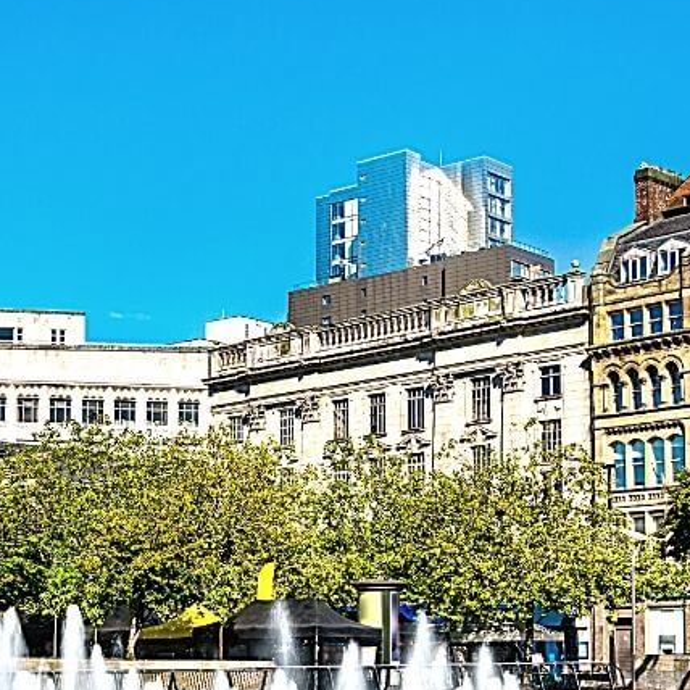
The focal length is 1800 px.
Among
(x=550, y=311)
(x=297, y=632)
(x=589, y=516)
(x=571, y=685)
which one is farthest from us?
(x=550, y=311)

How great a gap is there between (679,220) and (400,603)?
83.9 ft

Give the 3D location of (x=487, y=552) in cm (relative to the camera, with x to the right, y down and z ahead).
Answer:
(491, 714, 6214)

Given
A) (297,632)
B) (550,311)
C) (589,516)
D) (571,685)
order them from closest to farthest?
1. (297,632)
2. (571,685)
3. (589,516)
4. (550,311)

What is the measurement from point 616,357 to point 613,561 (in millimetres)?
15517

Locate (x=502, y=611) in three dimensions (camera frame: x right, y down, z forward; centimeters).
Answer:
(540, 918, 6204)

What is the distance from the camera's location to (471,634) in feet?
221

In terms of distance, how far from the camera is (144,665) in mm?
41911

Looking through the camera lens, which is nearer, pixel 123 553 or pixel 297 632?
pixel 297 632

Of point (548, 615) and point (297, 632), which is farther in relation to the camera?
point (548, 615)

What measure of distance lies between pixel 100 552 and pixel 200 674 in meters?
20.4

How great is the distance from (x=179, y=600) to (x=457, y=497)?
10.5 m

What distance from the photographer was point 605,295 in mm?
77617

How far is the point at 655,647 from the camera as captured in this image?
7400cm

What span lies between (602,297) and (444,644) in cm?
2143

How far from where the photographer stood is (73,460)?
6828 cm

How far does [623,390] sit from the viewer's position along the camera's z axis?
3015 inches

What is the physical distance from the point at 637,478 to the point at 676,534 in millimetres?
13418

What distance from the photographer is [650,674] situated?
42.5 meters

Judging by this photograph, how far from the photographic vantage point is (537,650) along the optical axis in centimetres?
7453

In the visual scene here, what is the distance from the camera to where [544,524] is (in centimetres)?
6325

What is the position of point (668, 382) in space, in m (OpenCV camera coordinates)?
(13.33, 1.57, 74.77)

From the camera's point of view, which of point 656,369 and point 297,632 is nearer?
point 297,632
